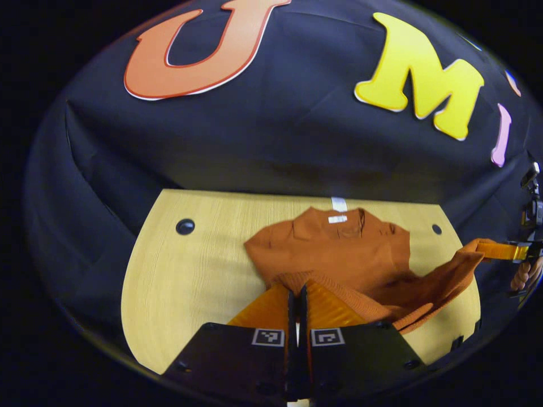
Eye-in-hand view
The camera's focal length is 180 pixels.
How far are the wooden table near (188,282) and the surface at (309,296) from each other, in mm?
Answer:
375 mm
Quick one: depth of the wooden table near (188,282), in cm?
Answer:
37.0 cm
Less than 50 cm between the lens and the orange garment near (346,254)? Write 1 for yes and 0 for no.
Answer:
1
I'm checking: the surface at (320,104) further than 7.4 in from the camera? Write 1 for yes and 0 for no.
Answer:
1
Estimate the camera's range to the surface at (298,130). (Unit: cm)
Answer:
32.3 cm
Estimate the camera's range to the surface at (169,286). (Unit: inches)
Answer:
14.0 in
